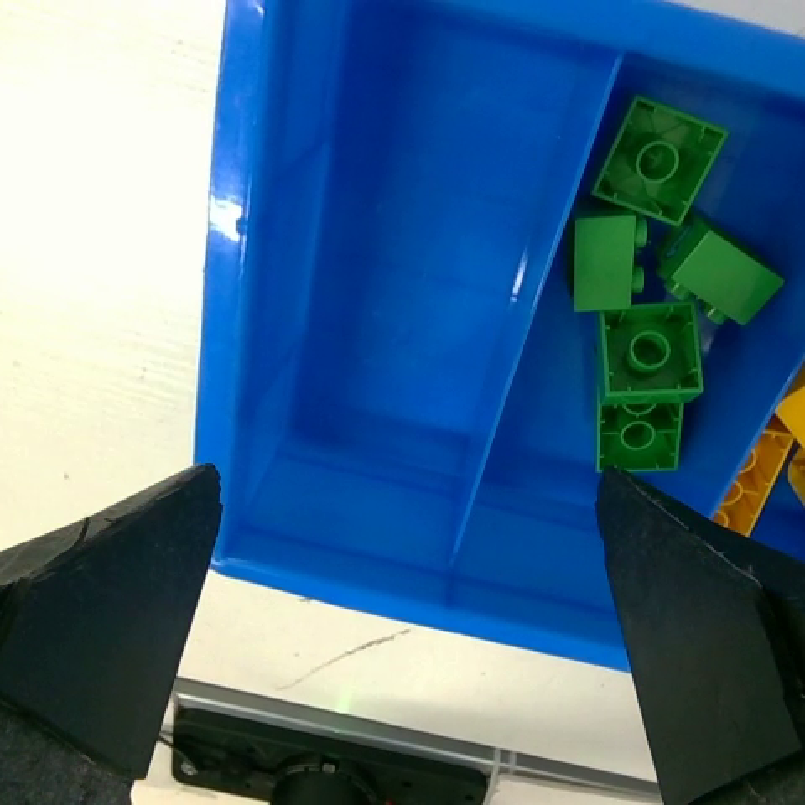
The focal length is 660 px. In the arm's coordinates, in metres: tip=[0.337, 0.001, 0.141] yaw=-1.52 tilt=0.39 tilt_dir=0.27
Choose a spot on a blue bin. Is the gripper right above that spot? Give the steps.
Blue bin: at (237, 250)
Where the gripper would land: (446, 293)
Offset right in the picture ≈ -0.050 m
Offset up in the picture ≈ 0.040 m
Picture right, in the arm's axes = (cos(yaw), sin(yaw)) = (cos(-1.52), sin(-1.52)) = (0.051, -0.999)
Picture up, in the arm's axes = (-sin(yaw), cos(yaw)) = (0.999, 0.051)
Move = offset right * picture right + offset up * picture up = -0.050 * (0.051, -0.999) + 0.040 * (0.999, 0.051) = (0.037, 0.052) m
Goal = tip + move = (0.337, 0.001) + (0.037, 0.052) = (0.374, 0.053) m
Distance to move = sqrt(0.037^2 + 0.052^2) = 0.064 m
Lined up (within 0.02 m)? 0.064 >= 0.02, so no
